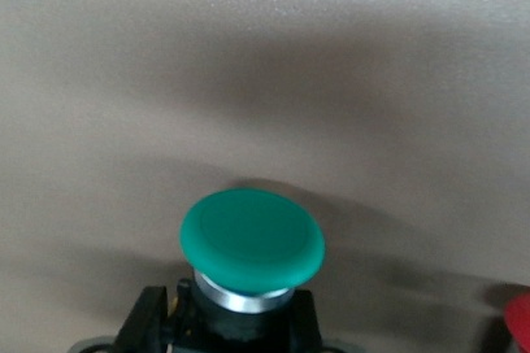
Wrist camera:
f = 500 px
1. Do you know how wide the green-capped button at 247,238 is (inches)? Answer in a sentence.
A gripper closing on the green-capped button at 247,238 needs an opening of about 1.4 inches.
